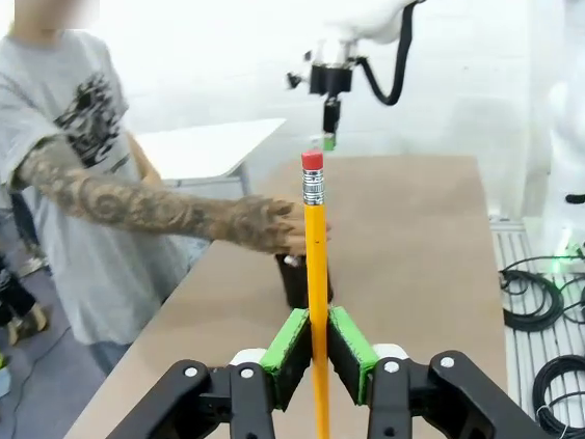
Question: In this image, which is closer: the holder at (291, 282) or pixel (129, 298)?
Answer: holder at (291, 282)

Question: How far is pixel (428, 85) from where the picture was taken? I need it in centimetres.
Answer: 171.6

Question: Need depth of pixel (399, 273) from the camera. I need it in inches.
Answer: 24.9

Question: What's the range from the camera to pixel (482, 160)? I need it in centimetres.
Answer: 179.7

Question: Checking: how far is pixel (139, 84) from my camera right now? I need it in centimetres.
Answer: 230.9

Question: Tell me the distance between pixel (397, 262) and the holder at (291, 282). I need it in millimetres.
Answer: 207

